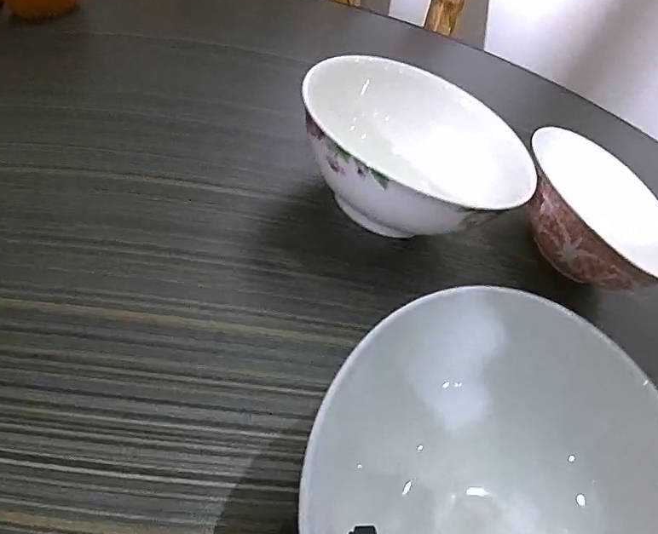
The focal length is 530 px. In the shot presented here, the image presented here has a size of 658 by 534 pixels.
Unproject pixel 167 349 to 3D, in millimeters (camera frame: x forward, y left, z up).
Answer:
(176, 57, -28)

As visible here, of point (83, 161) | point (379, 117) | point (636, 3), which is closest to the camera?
point (83, 161)

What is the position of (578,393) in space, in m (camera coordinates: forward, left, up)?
(0.169, -0.090, -0.042)

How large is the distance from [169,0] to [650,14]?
0.63 metres

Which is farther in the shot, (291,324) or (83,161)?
(83,161)

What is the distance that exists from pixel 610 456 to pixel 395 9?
2.093ft

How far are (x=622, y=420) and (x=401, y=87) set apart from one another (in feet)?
0.62

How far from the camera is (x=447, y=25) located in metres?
0.54

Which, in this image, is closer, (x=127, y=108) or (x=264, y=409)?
(x=264, y=409)

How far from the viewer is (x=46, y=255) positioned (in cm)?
18.7

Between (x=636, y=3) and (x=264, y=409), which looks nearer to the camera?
(x=264, y=409)

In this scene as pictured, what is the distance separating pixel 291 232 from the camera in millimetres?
232

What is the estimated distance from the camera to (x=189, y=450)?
15.5 cm

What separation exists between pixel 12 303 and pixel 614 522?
0.770 ft

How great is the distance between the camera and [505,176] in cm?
23.8

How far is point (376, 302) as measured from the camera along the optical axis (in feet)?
0.72

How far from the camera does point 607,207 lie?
0.30 m

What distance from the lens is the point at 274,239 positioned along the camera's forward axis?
0.741ft

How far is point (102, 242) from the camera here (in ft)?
0.65

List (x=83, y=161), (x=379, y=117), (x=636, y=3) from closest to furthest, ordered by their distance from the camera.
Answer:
(x=83, y=161), (x=379, y=117), (x=636, y=3)

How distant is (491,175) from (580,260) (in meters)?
0.06

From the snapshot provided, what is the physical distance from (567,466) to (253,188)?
18.0 centimetres

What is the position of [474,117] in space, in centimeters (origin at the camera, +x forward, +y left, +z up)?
(25.9, -7.4, 8.1)
